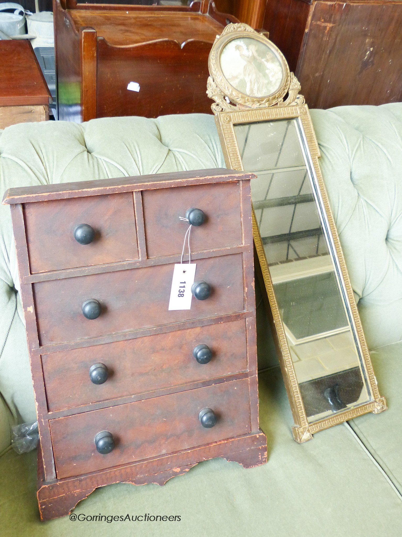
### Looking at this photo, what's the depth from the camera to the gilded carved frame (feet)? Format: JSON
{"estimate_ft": 4.2}

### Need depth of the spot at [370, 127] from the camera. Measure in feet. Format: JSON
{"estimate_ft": 4.7}

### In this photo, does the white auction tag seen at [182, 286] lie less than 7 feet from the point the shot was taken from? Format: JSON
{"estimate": true}

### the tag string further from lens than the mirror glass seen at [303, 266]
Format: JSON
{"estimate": false}

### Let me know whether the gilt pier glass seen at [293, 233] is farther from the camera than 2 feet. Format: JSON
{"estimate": true}

